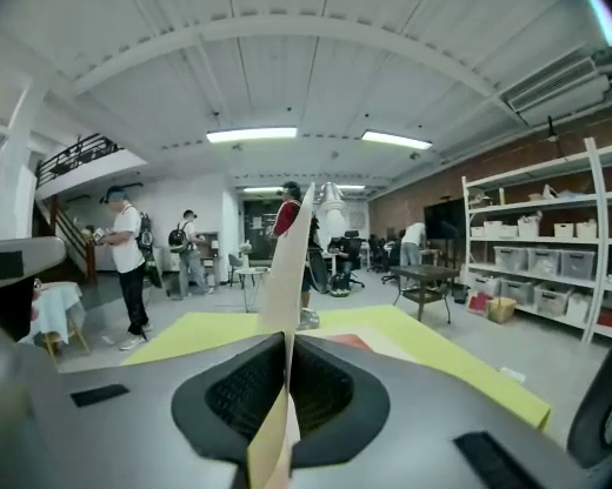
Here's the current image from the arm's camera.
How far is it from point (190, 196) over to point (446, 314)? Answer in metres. Approximately 5.511 metres.
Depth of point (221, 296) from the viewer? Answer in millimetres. Approximately 3064 millimetres.
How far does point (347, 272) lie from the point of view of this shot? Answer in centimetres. Approximately 320.5 centimetres.
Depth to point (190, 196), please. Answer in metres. Approximately 3.782 metres.
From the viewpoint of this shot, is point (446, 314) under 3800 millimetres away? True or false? True.
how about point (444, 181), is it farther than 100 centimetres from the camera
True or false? True.
